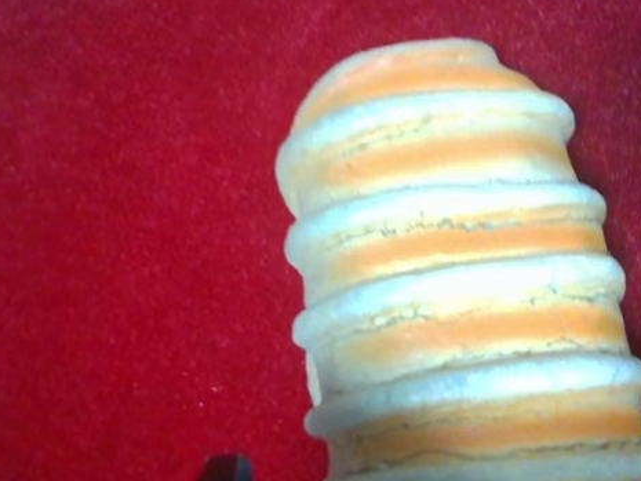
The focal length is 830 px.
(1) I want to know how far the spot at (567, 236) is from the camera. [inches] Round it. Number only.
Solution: 6
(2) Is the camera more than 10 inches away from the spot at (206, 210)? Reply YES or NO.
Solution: NO
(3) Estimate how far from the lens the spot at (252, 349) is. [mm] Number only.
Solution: 178
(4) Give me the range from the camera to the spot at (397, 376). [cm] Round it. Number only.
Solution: 14
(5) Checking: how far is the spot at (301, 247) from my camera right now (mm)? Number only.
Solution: 155
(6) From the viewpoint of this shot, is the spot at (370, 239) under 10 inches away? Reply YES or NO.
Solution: YES
